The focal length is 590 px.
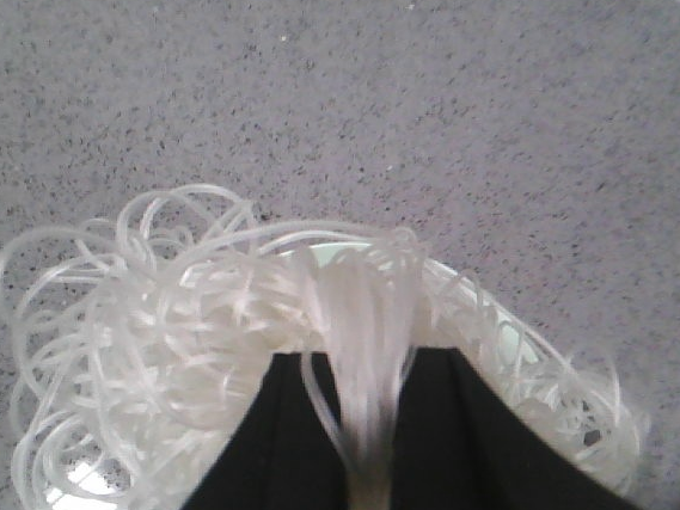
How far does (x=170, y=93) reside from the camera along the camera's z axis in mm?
378

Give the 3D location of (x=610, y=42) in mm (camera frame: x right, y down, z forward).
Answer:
(188, -148, 405)

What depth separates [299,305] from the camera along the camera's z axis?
0.471ft

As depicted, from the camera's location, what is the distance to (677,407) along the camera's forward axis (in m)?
0.285

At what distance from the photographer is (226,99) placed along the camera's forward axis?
0.376 meters

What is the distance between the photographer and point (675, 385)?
0.951 feet

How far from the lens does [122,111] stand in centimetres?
37.0

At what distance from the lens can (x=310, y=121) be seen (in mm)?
368

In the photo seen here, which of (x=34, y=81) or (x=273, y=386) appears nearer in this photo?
(x=273, y=386)

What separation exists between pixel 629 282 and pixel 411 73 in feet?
0.618

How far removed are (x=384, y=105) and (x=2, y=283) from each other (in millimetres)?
241

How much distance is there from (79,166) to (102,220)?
0.043 meters

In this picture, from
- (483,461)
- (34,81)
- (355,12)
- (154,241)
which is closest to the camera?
(483,461)

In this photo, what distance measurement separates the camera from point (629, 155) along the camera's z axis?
0.357 meters

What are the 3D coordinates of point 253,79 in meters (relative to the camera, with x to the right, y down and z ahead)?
(-0.056, -0.115, 0.385)

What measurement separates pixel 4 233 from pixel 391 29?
27.6 centimetres

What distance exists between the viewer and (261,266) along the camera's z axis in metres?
0.151

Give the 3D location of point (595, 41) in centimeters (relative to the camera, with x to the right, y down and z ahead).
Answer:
(17.9, -14.9, 40.5)

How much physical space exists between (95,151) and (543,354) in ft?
0.914

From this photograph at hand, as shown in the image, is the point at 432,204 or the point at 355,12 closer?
the point at 432,204

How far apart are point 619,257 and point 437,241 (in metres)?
0.100

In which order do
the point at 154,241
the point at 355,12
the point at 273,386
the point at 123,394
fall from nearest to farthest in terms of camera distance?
the point at 273,386 → the point at 123,394 → the point at 154,241 → the point at 355,12

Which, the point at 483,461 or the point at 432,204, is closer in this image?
the point at 483,461
